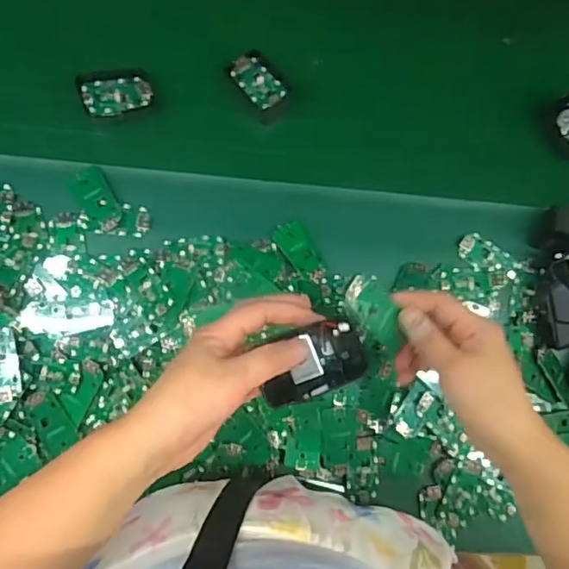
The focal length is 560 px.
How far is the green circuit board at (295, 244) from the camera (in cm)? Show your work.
Endpoints: (282, 224), (313, 272)
Actual span ≈ 5.5 cm
Span in pixels = √((313 - 282)² + (272 - 224)²) = 57 px
Distance = focal length · actual span / span in pixels = 560 · 5.5 / 57 = 54.0 cm
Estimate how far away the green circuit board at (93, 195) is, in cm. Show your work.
Endpoints: (80, 170), (112, 230)
Actual span ≈ 6.4 cm
Span in pixels = √((112 - 80)² + (230 - 170)²) = 68 px
Distance = focal length · actual span / span in pixels = 560 · 6.4 / 68 = 52.7 cm
